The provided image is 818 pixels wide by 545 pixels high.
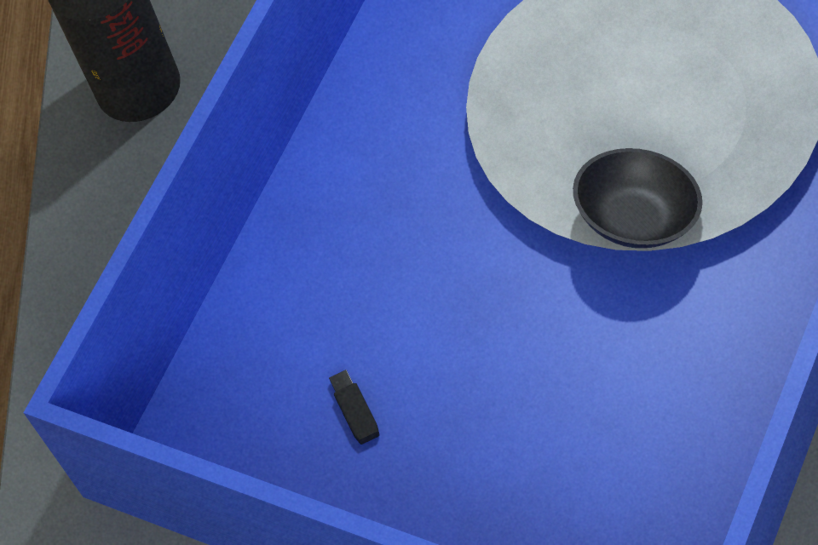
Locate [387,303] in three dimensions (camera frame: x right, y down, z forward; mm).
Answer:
(-14, 20, 1246)

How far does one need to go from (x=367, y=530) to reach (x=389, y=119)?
1.188 feet

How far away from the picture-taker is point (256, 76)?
4.064 ft

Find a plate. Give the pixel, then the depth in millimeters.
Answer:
(648, 95), 1291 millimeters

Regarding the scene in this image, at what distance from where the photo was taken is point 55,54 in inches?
54.57

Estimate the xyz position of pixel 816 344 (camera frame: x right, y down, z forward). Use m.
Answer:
(0.219, 0.039, 1.061)

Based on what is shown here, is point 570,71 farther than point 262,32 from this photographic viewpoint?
Yes

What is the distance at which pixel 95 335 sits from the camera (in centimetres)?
113.9

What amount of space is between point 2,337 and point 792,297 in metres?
1.149

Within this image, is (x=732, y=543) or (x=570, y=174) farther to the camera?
(x=570, y=174)

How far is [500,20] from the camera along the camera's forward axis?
1344mm

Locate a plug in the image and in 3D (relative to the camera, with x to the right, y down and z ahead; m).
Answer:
(354, 408), at (-0.033, 0.083, 1.202)

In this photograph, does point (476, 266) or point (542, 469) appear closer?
point (542, 469)

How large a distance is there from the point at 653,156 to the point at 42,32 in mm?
1265

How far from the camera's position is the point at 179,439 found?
1218mm

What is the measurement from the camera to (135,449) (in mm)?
1087

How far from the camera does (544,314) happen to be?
1.226 m

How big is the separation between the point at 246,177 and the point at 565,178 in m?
0.205

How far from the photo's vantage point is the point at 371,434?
3.915 ft
